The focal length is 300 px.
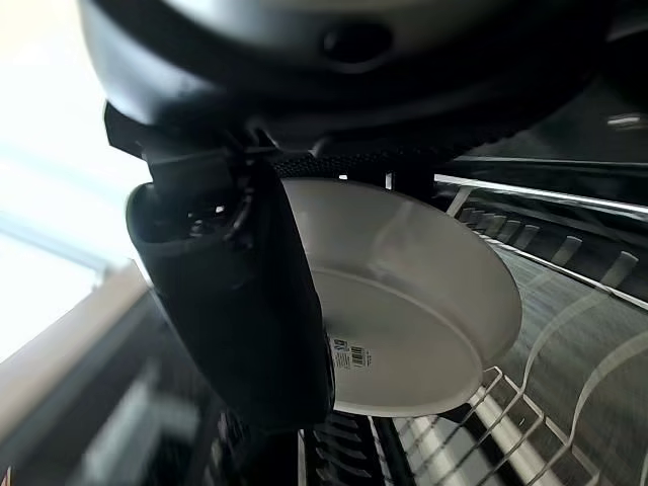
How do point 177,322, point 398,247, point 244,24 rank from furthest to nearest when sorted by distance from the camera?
1. point 398,247
2. point 177,322
3. point 244,24

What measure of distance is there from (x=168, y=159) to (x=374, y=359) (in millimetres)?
139

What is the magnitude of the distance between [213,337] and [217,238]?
2.4cm

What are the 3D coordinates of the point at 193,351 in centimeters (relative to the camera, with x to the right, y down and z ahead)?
(-2.9, 2.1, 6.7)

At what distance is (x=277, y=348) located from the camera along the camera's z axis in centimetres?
6.8

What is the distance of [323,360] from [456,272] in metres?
0.060

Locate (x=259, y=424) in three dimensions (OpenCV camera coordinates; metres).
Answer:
(-0.017, 0.046, 0.082)

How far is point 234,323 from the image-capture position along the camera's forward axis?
0.204ft

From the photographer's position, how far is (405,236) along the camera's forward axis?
10.4 cm

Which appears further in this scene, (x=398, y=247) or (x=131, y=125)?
(x=398, y=247)

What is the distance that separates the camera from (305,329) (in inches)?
2.72

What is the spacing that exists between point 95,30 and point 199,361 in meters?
0.062

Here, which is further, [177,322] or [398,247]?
[398,247]

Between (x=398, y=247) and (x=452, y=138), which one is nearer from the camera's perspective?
(x=452, y=138)

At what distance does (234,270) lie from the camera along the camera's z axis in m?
0.055

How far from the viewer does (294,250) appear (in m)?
0.064

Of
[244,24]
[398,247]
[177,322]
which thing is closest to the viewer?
[244,24]

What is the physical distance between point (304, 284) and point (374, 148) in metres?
0.032

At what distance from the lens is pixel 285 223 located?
0.061 m

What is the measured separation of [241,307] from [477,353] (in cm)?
10.7

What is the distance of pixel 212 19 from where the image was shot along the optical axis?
3.8cm

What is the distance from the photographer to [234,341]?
0.215 ft

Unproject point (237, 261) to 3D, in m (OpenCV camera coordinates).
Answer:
(-0.015, 0.001, 0.054)
